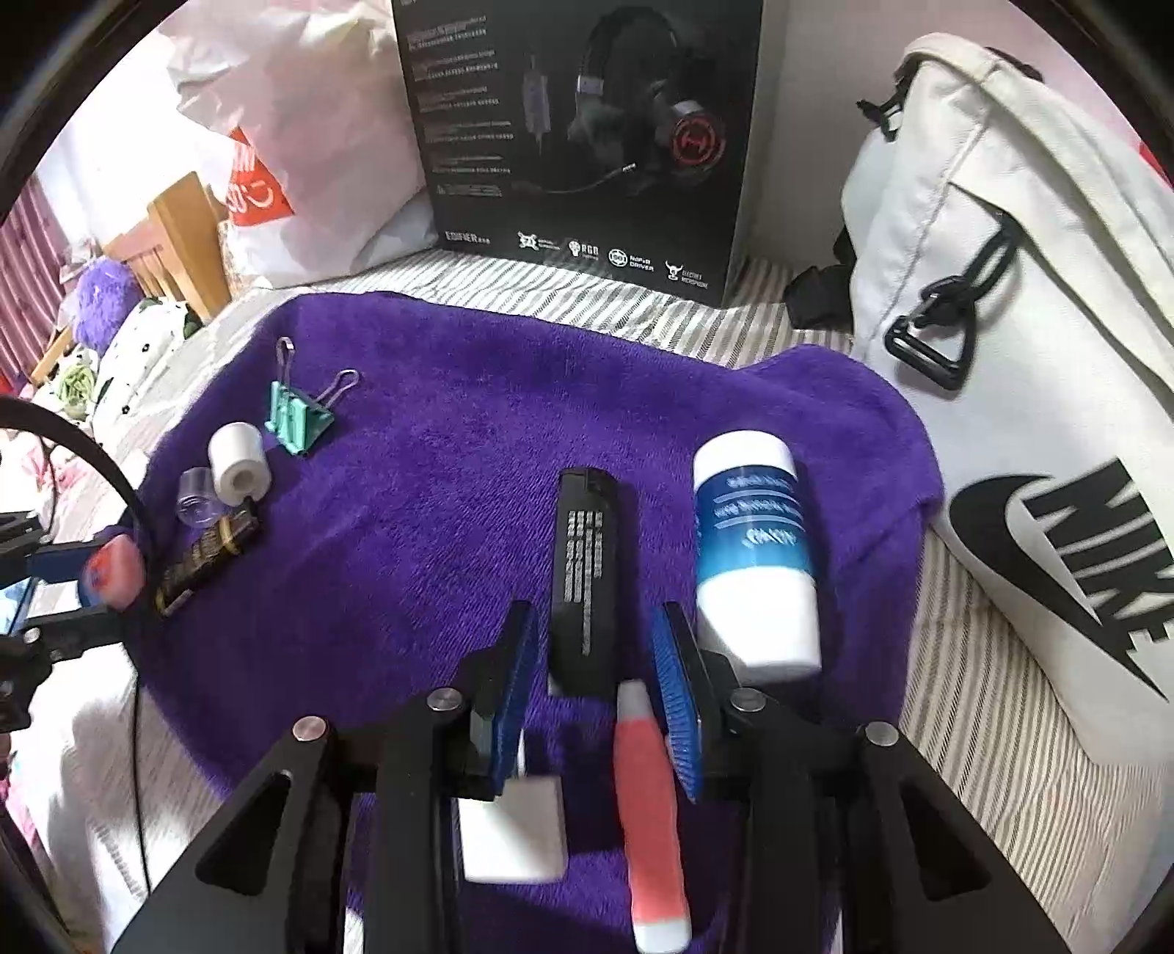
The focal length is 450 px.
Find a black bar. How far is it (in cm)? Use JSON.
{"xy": [585, 558], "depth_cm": 14.3}
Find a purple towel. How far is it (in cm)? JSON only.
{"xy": [456, 470], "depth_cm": 17.7}
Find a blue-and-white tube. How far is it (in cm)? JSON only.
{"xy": [756, 558], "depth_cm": 11.7}
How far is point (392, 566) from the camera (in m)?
0.15
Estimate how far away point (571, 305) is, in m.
0.24
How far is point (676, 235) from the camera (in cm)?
21.3
